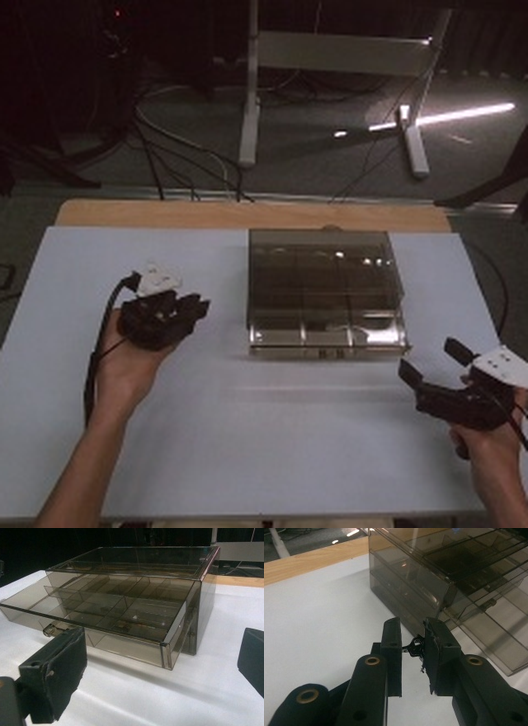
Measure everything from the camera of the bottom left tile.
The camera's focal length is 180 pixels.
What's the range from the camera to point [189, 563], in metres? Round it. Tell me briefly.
Somewhere near 0.28 m.
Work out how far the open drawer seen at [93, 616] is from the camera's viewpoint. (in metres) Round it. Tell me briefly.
It's 0.29 m away.
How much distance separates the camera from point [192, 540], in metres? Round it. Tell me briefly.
About 1.52 m from the camera.
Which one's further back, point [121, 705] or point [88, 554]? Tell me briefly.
Point [88, 554] is deeper.
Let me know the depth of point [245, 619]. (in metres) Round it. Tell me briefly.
Around 0.27 m.
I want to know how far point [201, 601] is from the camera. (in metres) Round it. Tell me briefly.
The camera is 0.19 m from point [201, 601].
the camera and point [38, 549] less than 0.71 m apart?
No
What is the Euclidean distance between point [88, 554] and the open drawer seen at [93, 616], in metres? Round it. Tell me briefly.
Best guess: 0.13 m.
